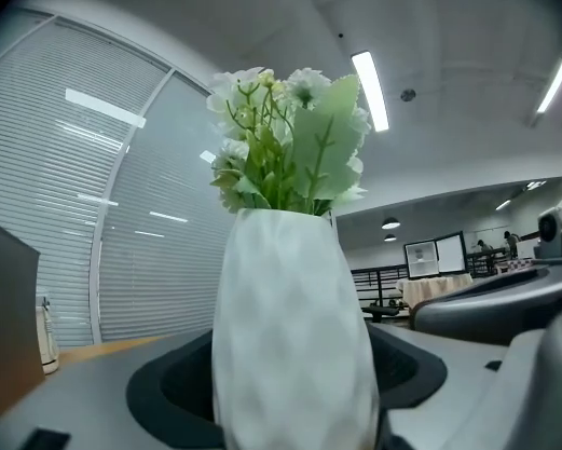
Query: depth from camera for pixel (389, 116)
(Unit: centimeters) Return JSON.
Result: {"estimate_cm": 247.9}
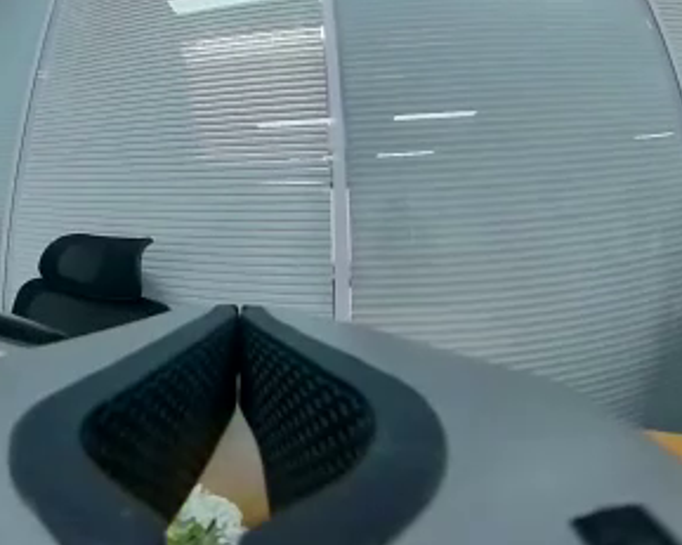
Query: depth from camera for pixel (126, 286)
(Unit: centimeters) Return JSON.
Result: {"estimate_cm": 73.6}
